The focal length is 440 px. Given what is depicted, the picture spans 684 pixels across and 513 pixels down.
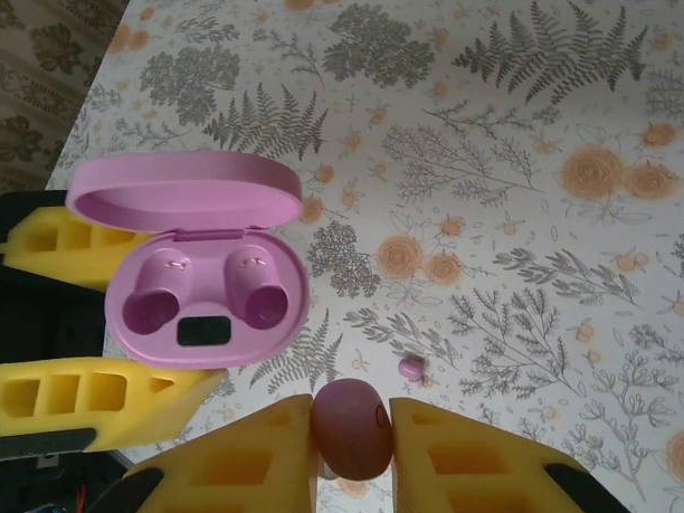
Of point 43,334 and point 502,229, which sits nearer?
point 43,334

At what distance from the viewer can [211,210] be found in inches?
5.17

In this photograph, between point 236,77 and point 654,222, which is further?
point 236,77

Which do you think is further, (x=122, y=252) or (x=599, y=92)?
(x=599, y=92)

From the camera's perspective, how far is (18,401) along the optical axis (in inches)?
4.82

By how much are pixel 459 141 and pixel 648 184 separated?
0.154 meters

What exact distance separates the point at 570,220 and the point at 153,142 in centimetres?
47.1

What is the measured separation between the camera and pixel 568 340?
1.109 feet

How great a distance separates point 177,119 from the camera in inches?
20.83

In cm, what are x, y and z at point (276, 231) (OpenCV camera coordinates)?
(-6.7, -2.5, 44.9)

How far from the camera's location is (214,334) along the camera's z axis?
4.80 inches

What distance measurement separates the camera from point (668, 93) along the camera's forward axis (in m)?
0.341

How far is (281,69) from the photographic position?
485 millimetres

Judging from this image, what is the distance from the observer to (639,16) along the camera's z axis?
359 millimetres

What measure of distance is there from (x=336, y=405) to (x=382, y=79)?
1.352 ft

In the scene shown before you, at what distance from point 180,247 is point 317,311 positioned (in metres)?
0.296

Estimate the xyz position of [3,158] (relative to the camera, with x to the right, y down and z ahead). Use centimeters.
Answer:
(-47.5, -13.8, 60.9)

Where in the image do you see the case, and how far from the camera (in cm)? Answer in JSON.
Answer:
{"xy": [203, 285], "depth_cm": 12.6}
